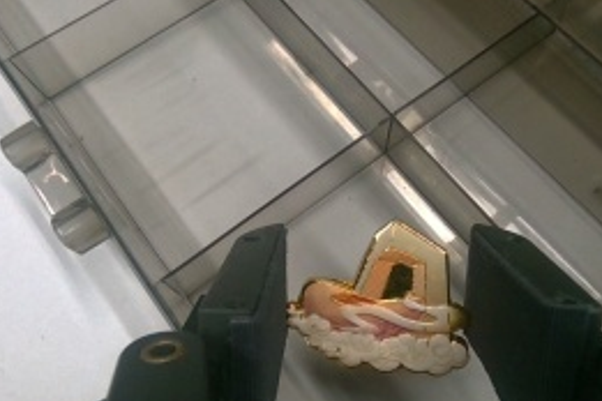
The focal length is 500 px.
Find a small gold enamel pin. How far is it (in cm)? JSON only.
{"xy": [384, 319], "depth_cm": 8.5}
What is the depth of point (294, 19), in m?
0.15
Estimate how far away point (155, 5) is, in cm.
15.4
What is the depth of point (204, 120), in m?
0.14
